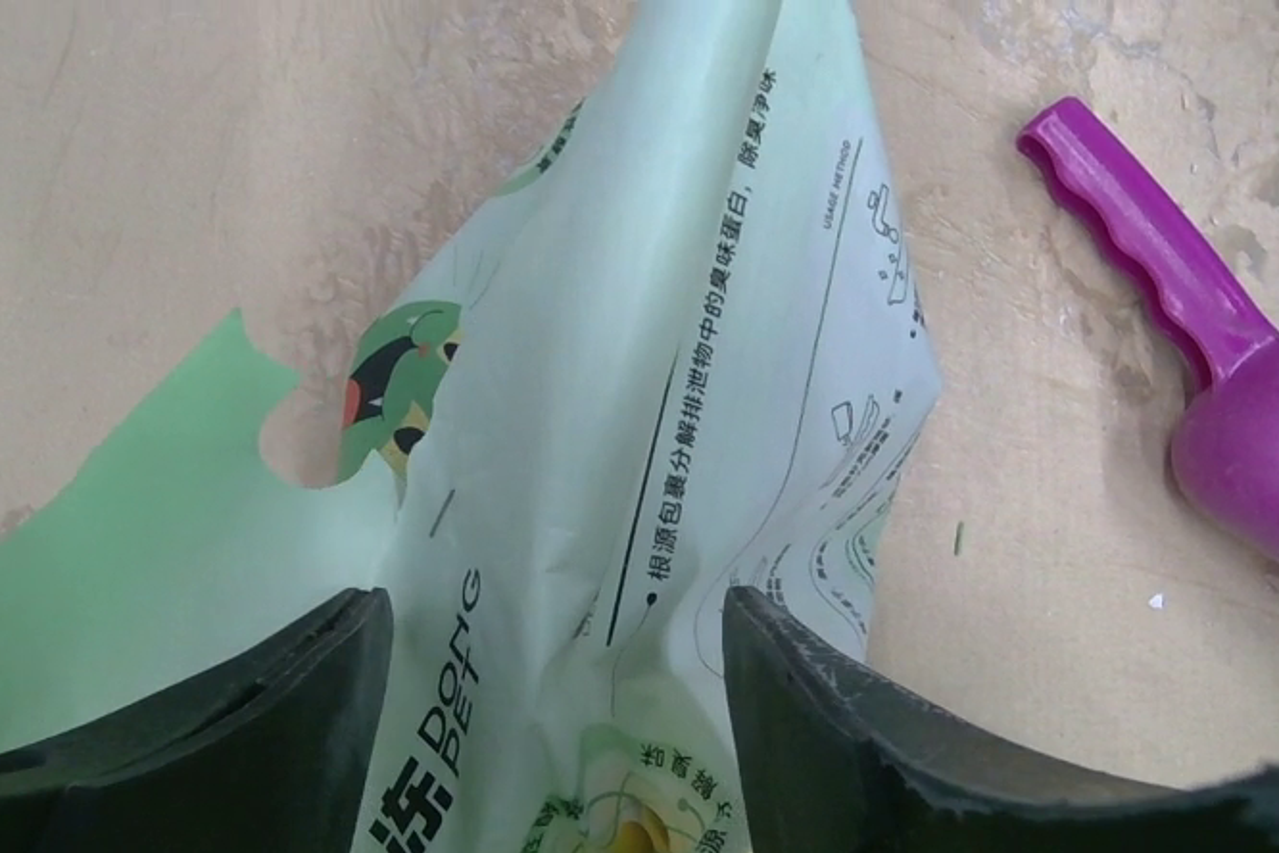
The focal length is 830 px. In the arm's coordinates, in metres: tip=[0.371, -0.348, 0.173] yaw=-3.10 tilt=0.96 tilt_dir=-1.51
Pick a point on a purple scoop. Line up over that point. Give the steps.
Purple scoop: pixel (1276, 465)
Going straight down, the gripper lands at: (586, 591)
Offset right in the picture ≈ 0.219 m
Offset up in the picture ≈ 0.041 m
Picture right, in the arm's axes = (cos(yaw), sin(yaw)) = (cos(-3.10), sin(-3.10)) = (-0.999, -0.042)
Picture up, in the arm's axes = (-sin(yaw), cos(yaw)) = (0.042, -0.999)
Move = offset right × picture right + offset up × picture up = 0.219 × (-0.999, -0.042) + 0.041 × (0.042, -0.999) = (-0.217, -0.050) m
Target = tip + move = (0.371, -0.348) + (-0.217, -0.050) = (0.154, -0.398) m
Length of the move = √((-0.217)² + (-0.050)²) = 0.223 m
Already lined up (within 0.02 m)? 0.223 ≥ 0.02, so no
